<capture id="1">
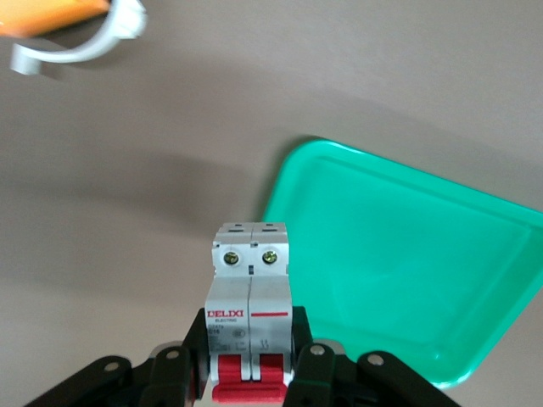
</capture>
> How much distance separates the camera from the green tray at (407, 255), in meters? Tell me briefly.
The depth is 0.369 m.
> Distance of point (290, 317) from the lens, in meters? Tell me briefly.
Approximately 0.136 m.
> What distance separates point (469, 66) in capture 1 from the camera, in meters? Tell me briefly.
Estimated at 0.292 m.
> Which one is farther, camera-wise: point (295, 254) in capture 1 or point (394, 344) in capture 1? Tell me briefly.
Point (394, 344) in capture 1, it's more distant.
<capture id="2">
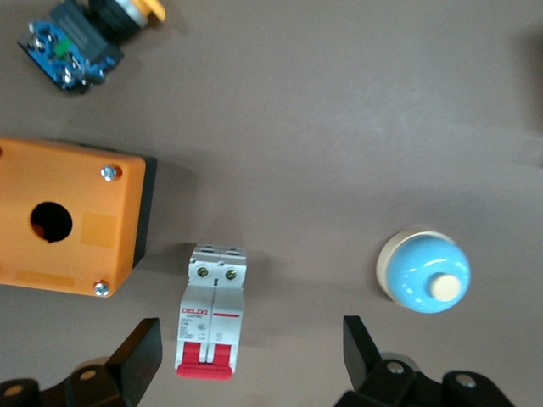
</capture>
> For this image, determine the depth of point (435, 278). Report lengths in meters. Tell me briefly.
Roughly 0.222 m.
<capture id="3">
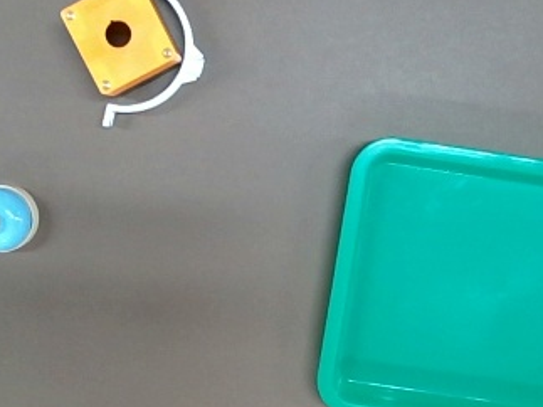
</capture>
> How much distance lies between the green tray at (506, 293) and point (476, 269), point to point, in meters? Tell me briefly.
0.037 m
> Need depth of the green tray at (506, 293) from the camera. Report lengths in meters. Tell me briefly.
Estimated at 0.620 m.
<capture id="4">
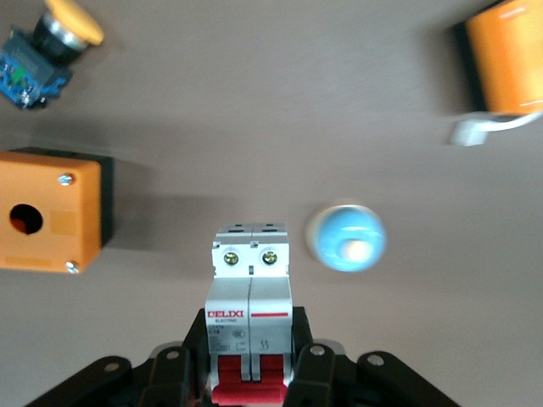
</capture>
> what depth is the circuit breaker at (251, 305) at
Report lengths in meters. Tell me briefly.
About 0.136 m.
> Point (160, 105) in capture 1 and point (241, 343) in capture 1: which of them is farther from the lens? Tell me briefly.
That's point (160, 105) in capture 1.
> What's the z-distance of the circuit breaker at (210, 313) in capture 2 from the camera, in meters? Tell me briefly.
0.186 m or so.
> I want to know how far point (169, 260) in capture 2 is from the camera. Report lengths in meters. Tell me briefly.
0.243 m, roughly.
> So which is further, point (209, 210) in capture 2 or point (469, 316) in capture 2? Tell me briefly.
I think point (469, 316) in capture 2.
